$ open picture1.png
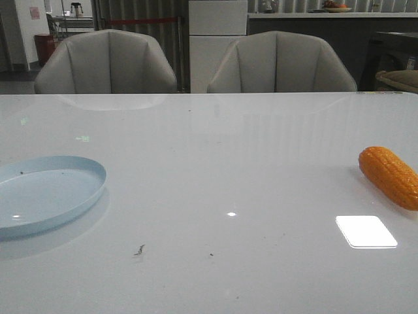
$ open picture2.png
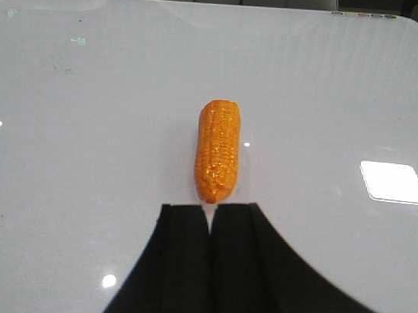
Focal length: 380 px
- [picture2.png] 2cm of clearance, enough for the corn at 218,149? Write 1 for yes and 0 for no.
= 0
